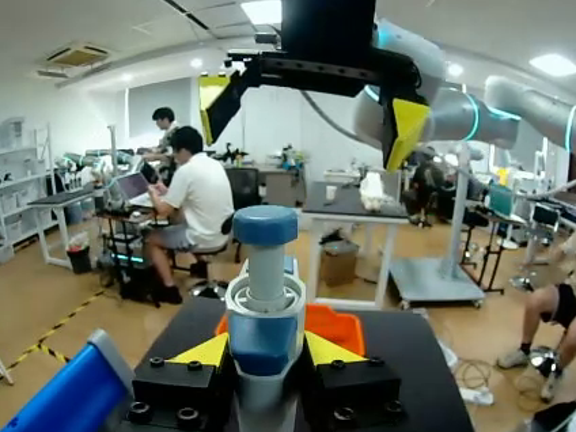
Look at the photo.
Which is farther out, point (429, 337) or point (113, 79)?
point (113, 79)
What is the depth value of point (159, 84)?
approx. 16.8 feet
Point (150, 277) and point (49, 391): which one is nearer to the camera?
point (49, 391)
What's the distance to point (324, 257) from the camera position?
approx. 8.1 feet
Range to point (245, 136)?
approx. 17.0 feet
